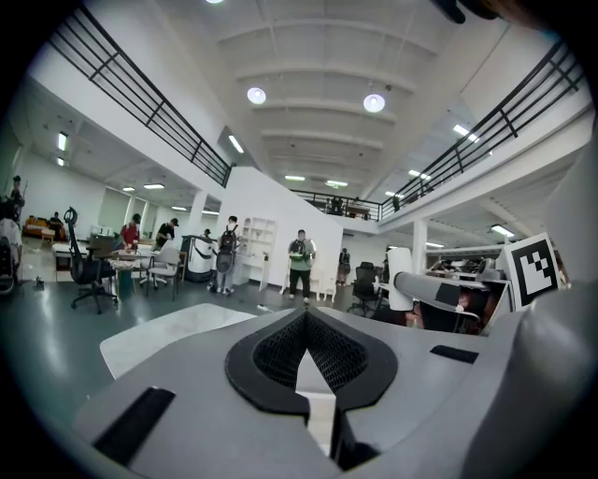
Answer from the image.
- range to the spot at pixel (306, 264) (meters): 3.08
- depth to the spot at pixel (277, 224) (meters): 3.69
- distant one of the spot at pixel (337, 191), the spot at pixel (249, 291): spot at pixel (337, 191)
- range to the spot at pixel (270, 196) (meters): 3.79
- measured distance the spot at pixel (270, 196) to the spot at pixel (306, 264) (meters): 2.11
- viewer distance to the spot at pixel (219, 230) (meters): 3.76
